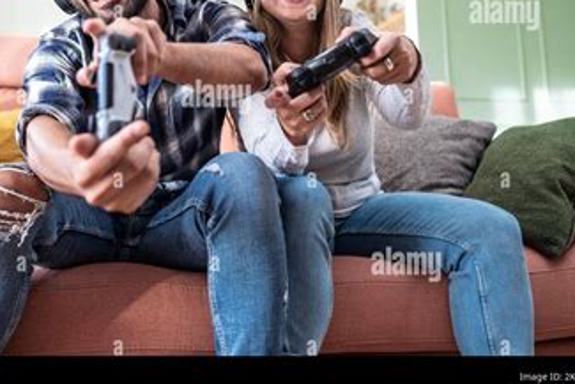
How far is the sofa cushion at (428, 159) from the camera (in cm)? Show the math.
Opposite edges: (375, 129), (495, 134)
Physical size: about 22.9 cm
Size in the image = sqrt((495 - 375)^2 + (134 - 129)^2) = 120 px
Focal length: about 590 px
Distance = focal length * physical size / size in the image = 590 * 22.9 / 120 = 112.6 cm
